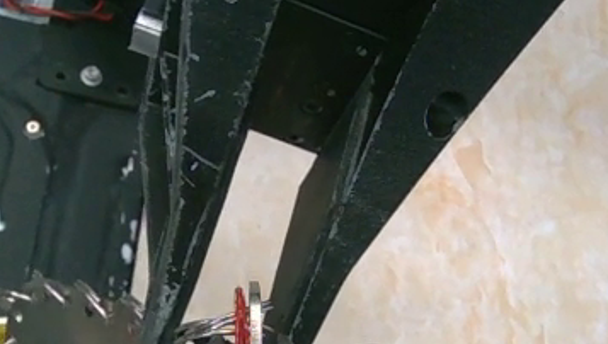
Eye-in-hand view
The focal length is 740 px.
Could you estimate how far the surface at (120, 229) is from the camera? In camera coordinates, the surface at (120, 229) has a depth of 46.9 centimeters.
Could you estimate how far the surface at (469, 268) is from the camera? In camera coordinates, the surface at (469, 268) has a depth of 54.7 centimeters.
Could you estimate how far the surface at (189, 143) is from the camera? In camera coordinates, the surface at (189, 143) has a depth of 14.6 centimeters.
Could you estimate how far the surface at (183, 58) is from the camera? In camera coordinates, the surface at (183, 58) has a depth of 14.4 centimeters.
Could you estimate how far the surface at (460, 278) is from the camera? In camera coordinates, the surface at (460, 278) has a depth of 54.2 centimeters.
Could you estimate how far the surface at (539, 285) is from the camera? In camera coordinates, the surface at (539, 285) has a depth of 56.2 centimeters.
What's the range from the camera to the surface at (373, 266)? The estimated depth of the surface at (373, 266) from the camera is 52.1 centimeters.
